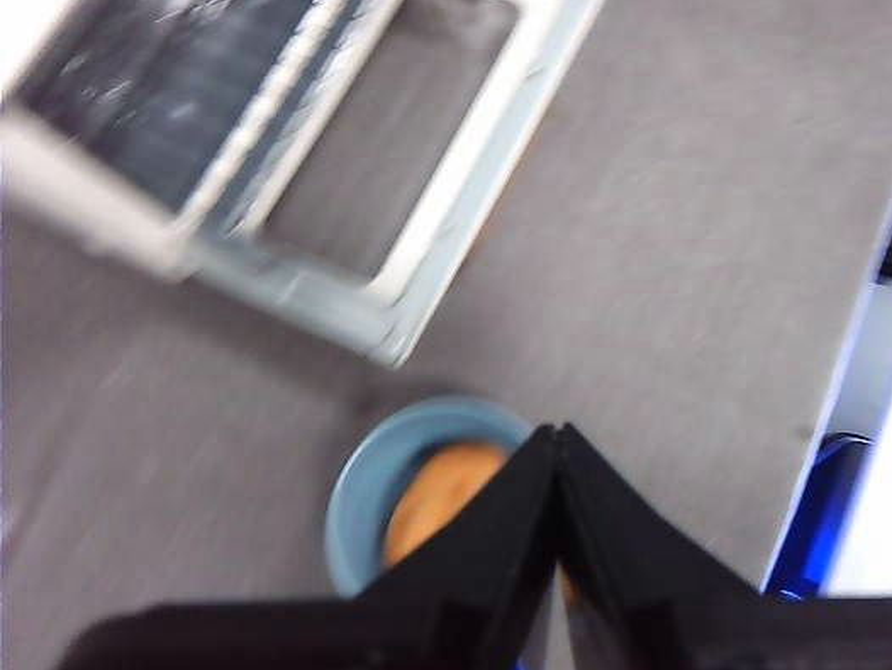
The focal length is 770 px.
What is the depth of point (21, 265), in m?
0.54
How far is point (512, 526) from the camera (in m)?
0.09
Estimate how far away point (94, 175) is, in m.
0.39
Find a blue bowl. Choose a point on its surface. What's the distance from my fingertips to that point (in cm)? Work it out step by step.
Where the fingertips would meet: at (560, 479), depth: about 12.3 cm
Blue bowl: at (385, 462), depth: about 42.4 cm
Ahead = object depth - fingertip depth = 42.4 - 12.3 = 30.1 cm
Right of the fingertips: about -9.4 cm
Down from the fingertips: about 6.3 cm
Distance = sqrt(ahead^2 + right^2 + down^2) = sqrt(30.1^2 + (-9.4)^2 + 6.3^2) = 32.2 cm
